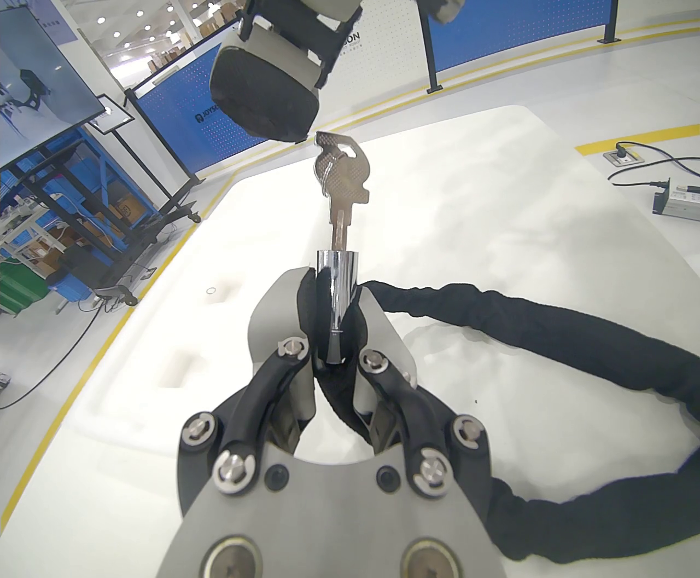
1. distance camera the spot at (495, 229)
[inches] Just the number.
10.1
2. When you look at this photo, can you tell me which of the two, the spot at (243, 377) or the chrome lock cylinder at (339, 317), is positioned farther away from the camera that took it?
spot at (243, 377)
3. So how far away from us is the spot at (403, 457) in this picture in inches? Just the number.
2.4
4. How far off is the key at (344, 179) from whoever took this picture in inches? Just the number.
4.3
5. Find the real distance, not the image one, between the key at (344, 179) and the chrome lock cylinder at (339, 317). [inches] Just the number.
2.3
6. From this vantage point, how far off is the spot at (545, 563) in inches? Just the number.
4.2
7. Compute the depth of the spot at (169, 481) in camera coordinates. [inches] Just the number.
7.5
